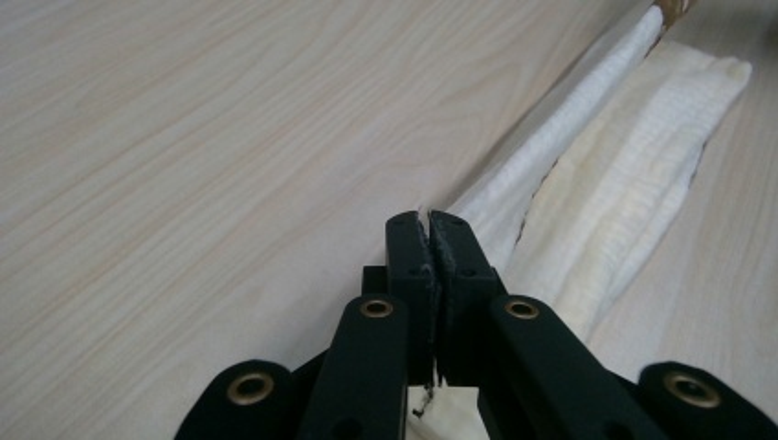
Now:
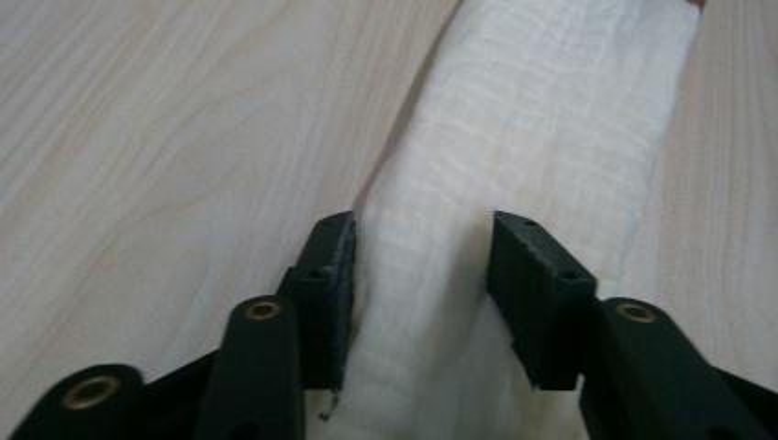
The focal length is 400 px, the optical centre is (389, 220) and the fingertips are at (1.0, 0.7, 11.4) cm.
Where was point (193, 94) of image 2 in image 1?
[423, 114]
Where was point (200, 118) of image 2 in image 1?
[426, 127]
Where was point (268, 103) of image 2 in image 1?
[463, 129]
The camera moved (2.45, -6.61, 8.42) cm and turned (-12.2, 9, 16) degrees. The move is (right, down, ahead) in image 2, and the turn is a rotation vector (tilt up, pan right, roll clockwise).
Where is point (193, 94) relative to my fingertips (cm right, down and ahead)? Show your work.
In image 1: (423, 114)
Lens distortion: small
Without the rotation = (423, 114) rotated by (12.2, -9, -16) degrees = (315, 19)
Disparity in x = 315 - 193 = 122 px
Pixels from centre = 315 - 389 = -74 px
Depth = (focal length * move right - pixels from centre * move ahead) / disparity = (400 * 2.45 - (-74) * 8.42) / 122 = (980 - (-623.08)) / 122 = 1603.08 / 122 = 13.1 cm
Right of the camera = (x - centre x) * depth / focal length = (193 - 389) * 13.1 / 400 = -6.4 cm
Down from the camera = (y - centre y) * depth / focal length = (94 - 220) * 13.1 / 400 = -4.1 cm
Offset = (right, down, depth) - fingertips = (-6.4, -4.1, 13.1) - (1.0, 0.7, 11.4) = (-7.4, -4.8, 1.7) cm
Between the fingers? no
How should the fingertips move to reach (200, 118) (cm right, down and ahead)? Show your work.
In image 1: (426, 127)
Lens distortion: small
Without the rotation = (426, 127) rotated by (12.2, -9, -16) degrees = (322, 33)
Disparity in x = 322 - 200 = 122 px
Pixels from centre = 322 - 389 = -67 px
Depth = (focal length * move right - pixels from centre * move ahead) / disparity = (400 * 2.45 - (-67) * 8.42) / 122 = (980 - (-564.14)) / 122 = 1544.14 / 122 = 12.7 cm
Right of the camera = (x - centre x) * depth / focal length = (200 - 389) * 12.7 / 400 = -6.0 cm
Down from the camera = (y - centre y) * depth / focal length = (118 - 220) * 12.7 / 400 = -3.2 cm
Offset = (right, down, depth) - fingertips = (-6.0, -3.2, 12.7) - (1.0, 0.7, 11.4) = (-7.0, -3.9, 1.3) cm
Between the fingers? no
